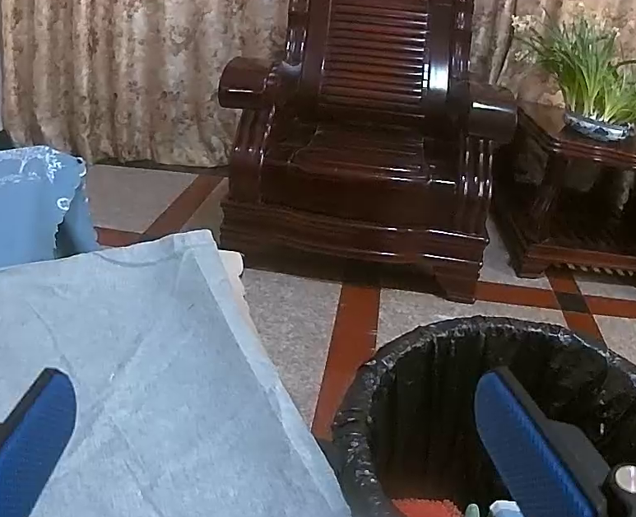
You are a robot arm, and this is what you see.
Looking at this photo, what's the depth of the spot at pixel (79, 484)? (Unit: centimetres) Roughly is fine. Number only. 34
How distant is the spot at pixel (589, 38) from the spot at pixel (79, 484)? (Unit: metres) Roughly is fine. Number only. 1.83
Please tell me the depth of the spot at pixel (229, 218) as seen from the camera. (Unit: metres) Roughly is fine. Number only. 1.51
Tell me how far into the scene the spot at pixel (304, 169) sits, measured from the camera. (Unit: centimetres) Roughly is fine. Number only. 141
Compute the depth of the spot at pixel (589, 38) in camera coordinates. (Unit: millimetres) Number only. 1445
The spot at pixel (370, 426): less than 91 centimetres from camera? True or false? true
